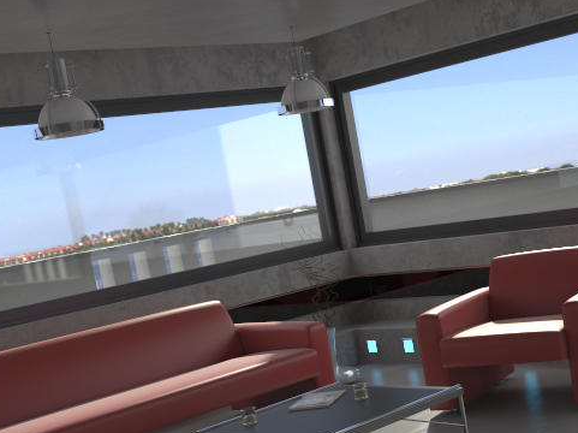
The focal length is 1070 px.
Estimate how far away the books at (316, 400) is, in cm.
579.5
